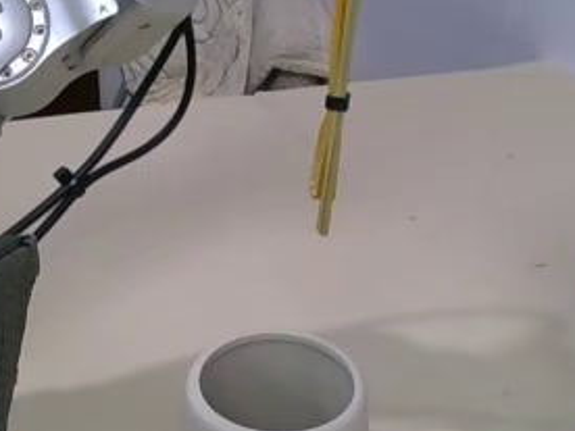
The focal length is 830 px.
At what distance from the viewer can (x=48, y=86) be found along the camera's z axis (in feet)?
1.03

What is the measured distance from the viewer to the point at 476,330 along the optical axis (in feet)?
1.68

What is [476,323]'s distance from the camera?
20.30 inches

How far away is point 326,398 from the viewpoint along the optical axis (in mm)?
270

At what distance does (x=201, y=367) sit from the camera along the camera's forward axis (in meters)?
0.25

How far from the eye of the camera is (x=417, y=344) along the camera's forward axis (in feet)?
1.62

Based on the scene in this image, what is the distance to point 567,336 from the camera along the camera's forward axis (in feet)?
1.67

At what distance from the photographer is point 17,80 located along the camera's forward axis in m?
0.30
